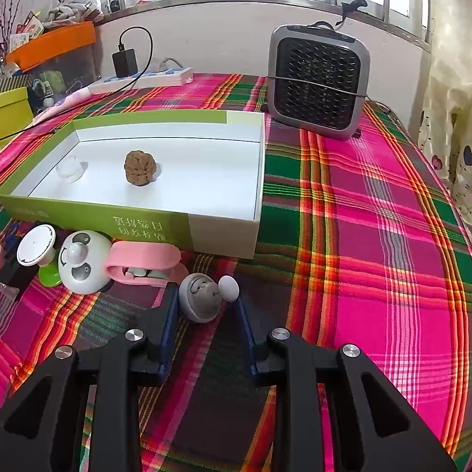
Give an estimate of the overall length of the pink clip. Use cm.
4.7 cm
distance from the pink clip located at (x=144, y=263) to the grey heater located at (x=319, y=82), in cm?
24.7 cm
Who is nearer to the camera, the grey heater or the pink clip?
the pink clip
